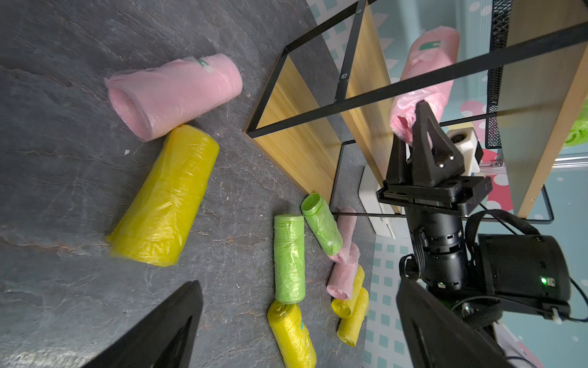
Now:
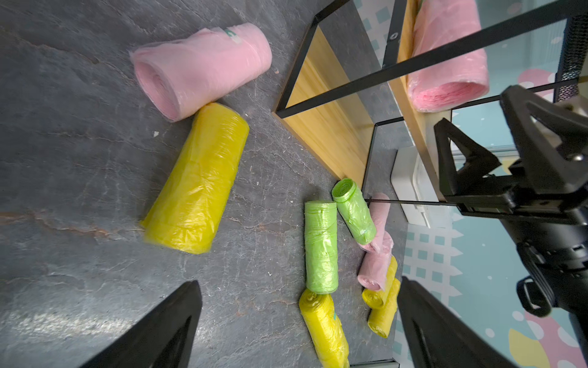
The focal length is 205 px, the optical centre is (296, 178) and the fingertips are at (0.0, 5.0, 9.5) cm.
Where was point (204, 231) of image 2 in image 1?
[172, 244]
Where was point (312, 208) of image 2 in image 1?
[281, 221]
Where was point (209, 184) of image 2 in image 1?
[178, 199]
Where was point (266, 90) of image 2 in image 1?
[238, 111]
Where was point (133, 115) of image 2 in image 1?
[104, 134]
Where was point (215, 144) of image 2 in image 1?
[186, 163]
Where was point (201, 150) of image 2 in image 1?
[172, 168]
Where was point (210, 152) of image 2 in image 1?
[180, 170]
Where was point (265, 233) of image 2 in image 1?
[234, 246]
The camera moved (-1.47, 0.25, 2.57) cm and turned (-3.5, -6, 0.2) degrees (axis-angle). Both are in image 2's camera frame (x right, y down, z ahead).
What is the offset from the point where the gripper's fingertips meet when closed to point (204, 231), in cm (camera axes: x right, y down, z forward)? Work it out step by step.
In image 1: (172, 244)
Lens distortion: small
Corrected for the turn = (172, 244) rotated by (3.5, 6, -0.2) degrees = (202, 228)
Shift in y = 228 - 231 = -3 px, too small to triangulate
Depth ≈ 18.6 cm
Right of the camera ≈ -8.3 cm
Down from the camera ≈ 4.5 cm
From the fingertips = (right, down, depth) - fingertips = (-8.3, 4.5, 18.6) - (0.0, 5.0, 9.5) = (-8.3, -0.5, 9.1) cm
Is that point where the fingertips would close? no
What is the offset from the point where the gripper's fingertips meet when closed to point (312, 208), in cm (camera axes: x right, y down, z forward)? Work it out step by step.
In image 1: (281, 221)
Lens distortion: small
Corrected for the turn = (281, 221) rotated by (3.5, 6, -0.2) degrees = (303, 208)
Shift in x = 303 - 312 = -9 px, too small to triangulate
Depth ≈ 32.3 cm
Right of the camera ≈ 2.6 cm
Down from the camera ≈ 4.3 cm
From the fingertips = (right, down, depth) - fingertips = (2.6, 4.3, 32.3) - (0.0, 5.0, 9.5) = (2.6, -0.7, 22.8) cm
Is that point where the fingertips would close? no
